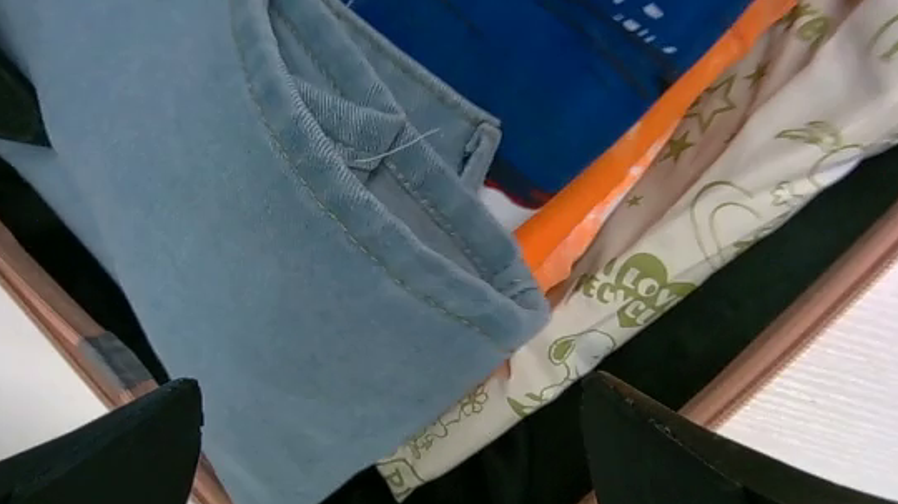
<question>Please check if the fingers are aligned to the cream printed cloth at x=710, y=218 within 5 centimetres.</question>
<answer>No</answer>
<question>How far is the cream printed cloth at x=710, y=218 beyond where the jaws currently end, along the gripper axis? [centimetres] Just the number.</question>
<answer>8.9</answer>
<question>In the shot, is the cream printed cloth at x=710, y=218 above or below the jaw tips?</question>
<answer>Above</answer>
